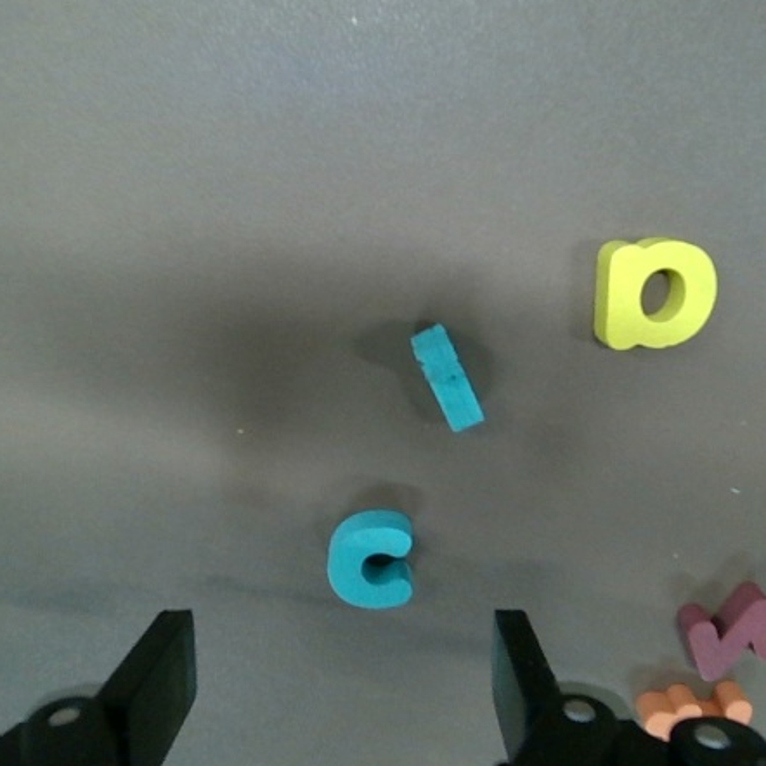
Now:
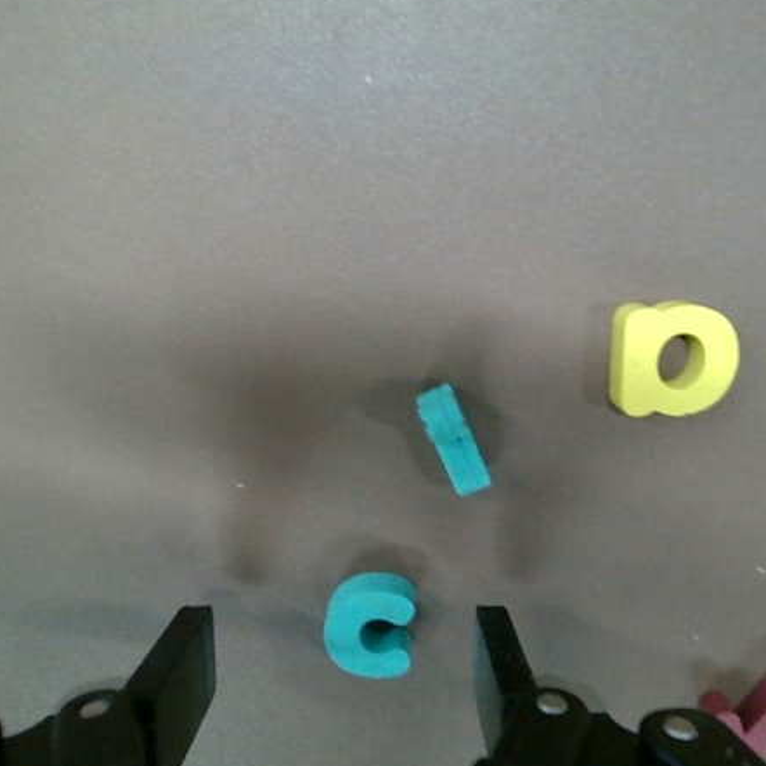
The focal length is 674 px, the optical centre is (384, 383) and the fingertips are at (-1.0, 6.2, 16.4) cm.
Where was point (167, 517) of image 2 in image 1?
[163, 467]
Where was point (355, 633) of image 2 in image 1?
[356, 568]
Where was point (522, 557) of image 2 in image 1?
[514, 488]
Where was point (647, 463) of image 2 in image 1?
[630, 394]
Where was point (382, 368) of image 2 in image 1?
[375, 311]
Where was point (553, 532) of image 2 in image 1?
[543, 463]
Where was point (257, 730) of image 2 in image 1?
[265, 662]
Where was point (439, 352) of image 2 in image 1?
[430, 293]
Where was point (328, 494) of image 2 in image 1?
[326, 436]
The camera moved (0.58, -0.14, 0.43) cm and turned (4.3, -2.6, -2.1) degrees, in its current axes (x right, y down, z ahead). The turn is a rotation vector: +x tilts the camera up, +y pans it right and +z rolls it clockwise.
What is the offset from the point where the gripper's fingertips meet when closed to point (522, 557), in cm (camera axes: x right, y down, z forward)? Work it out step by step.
Same point in image 1: (514, 488)
Lens distortion: small
Without the rotation = (514, 488) rotated by (-4.3, 2.6, 2.1) degrees = (543, 547)
Parallax in x = 543 - 522 = 21 px
Pixels from centre = 543 - 384 = 159 px
Depth = (focal length × move right - pixels from centre × move ahead) / parallax = (674 × 0.58 - 159 × 0.43) / 21 = (390.92 - 68.37) / 21 = 322.55 / 21 = 15.4 cm
Right of the camera = (x - centre x) × depth / focal length = (522 - 384) × 15.4 / 674 = 3.2 cm
Down from the camera = (y - centre y) × depth / focal length = (557 - 383) × 15.4 / 674 = 4.0 cm
Offset = (right, down, depth) - fingertips = (3.2, 4.0, 15.4) - (-1.0, 6.2, 16.4) = (4.2, -2.2, -1.0) cm
If I closed now, would that point be between the fingertips? no
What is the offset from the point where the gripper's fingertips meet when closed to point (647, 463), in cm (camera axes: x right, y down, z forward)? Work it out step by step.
Same point in image 1: (630, 394)
Lens distortion: small
Without the rotation = (630, 394) rotated by (-4.3, 2.6, 2.1) degrees = (665, 455)
Parallax in x = 665 - 647 = 18 px
Pixels from centre = 665 - 384 = 281 px
Depth = (focal length × move right - pixels from centre × move ahead) / parallax = (674 × 0.58 - 281 × 0.43) / 18 = (390.92 - 120.83) / 18 = 270.09 / 18 = 15.0 cm
Right of the camera = (x - centre x) × depth / focal length = (647 - 384) × 15.0 / 674 = 5.9 cm
Down from the camera = (y - centre y) × depth / focal length = (463 - 383) × 15.0 / 674 = 1.8 cm
Offset = (right, down, depth) - fingertips = (5.9, 1.8, 15.0) - (-1.0, 6.2, 16.4) = (6.9, -4.4, -1.4) cm
If I closed now, would that point be between the fingertips? no
